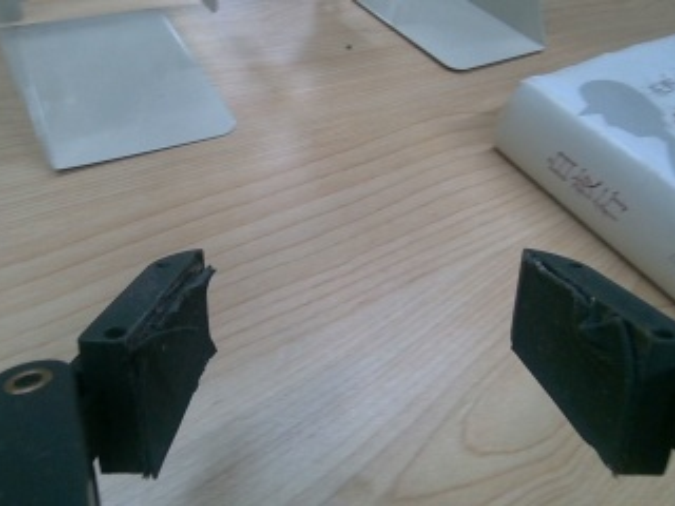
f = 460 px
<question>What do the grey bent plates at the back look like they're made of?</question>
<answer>They look like they are made of thin sheet metal.</answer>
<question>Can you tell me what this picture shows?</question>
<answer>It shows a gripper's two black fingers over a light wood-grain surface, with a thick white book on the right and grey bent plates at the back.</answer>
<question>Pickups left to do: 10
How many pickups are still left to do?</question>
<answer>There are 10 pickups left to do.</answer>
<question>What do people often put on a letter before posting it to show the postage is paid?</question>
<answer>A stamp</answer>
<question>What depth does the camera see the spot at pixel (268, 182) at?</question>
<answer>20.2 centimetres</answer>
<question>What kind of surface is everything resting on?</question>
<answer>Everything is resting on a light brown surface with a visible wood grain.</answer>
